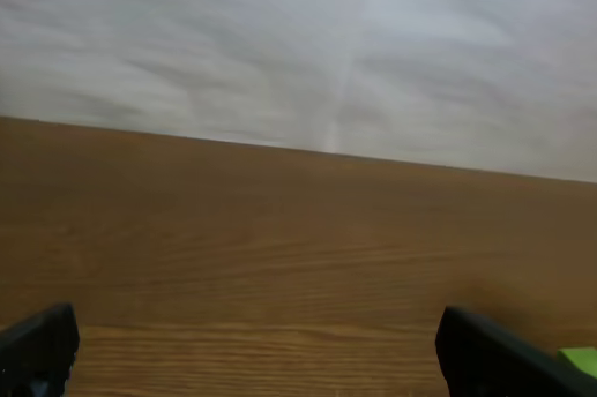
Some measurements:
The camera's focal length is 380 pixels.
The lateral and vertical move bringing the gripper in line with the green cube seen at <594, 364> is twenty-nine centimetres to the right and twenty-one centimetres down.
The forward offset of the green cube seen at <594, 364> from the gripper's fingertips along the gripper's axis is eighteen centimetres.
